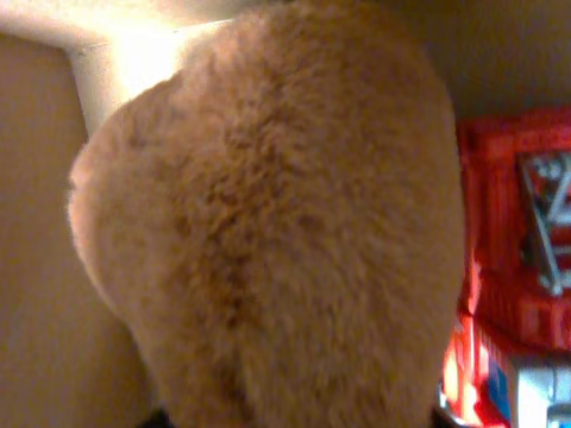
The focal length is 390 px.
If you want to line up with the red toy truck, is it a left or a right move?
Right.
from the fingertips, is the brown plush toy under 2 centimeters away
No.
